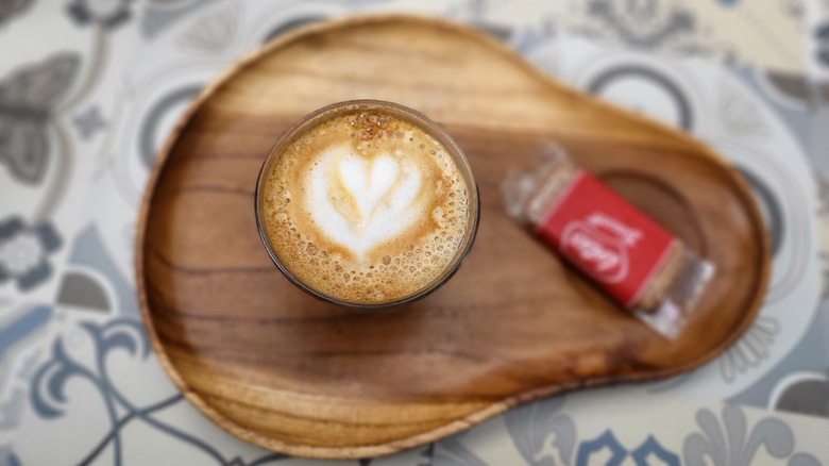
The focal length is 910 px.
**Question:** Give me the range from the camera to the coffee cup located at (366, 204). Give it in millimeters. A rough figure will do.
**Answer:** 308 mm

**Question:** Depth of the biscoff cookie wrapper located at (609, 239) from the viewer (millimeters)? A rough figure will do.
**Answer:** 336 mm

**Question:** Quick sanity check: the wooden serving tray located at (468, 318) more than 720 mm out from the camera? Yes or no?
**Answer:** no

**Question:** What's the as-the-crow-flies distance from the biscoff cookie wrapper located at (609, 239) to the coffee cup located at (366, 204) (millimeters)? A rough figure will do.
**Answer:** 93 mm

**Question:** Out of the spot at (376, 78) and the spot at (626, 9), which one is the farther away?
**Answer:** the spot at (626, 9)

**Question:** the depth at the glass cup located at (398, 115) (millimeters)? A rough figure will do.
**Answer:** 315 mm

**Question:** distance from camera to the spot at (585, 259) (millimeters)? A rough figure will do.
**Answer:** 335 mm

